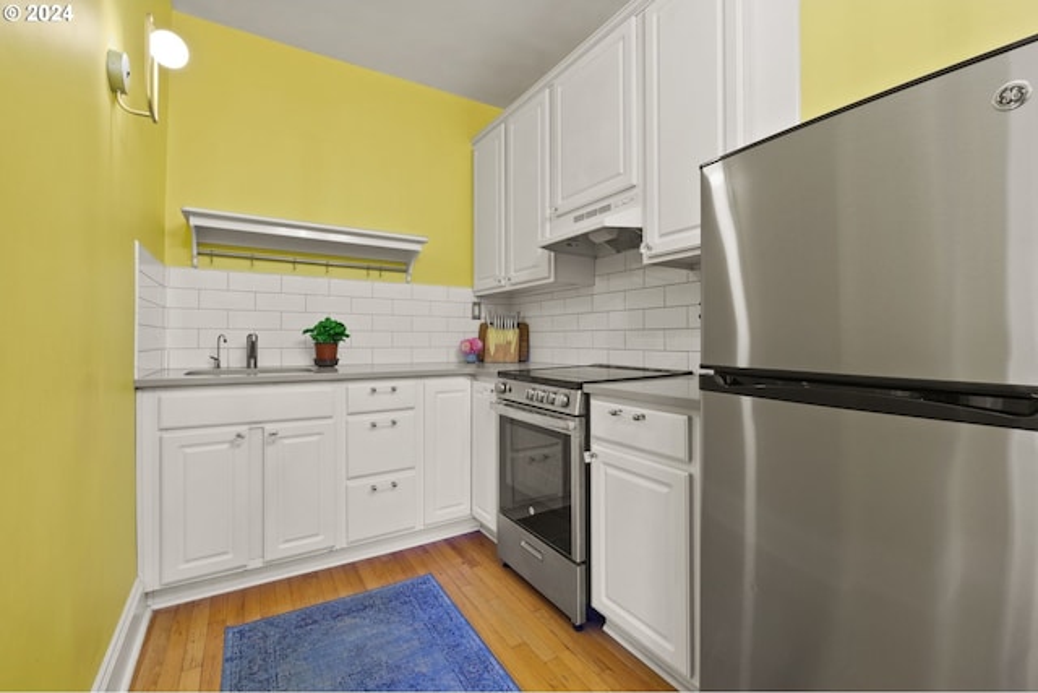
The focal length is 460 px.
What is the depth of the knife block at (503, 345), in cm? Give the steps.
Endpoints: (478, 337), (529, 337)
Physical span ≈ 33.9 cm
Span in the image = 529 − 478 = 51 px
Distance = focal length × physical span ÷ span in the image = 460 × 33.9 ÷ 51 = 305.8 cm
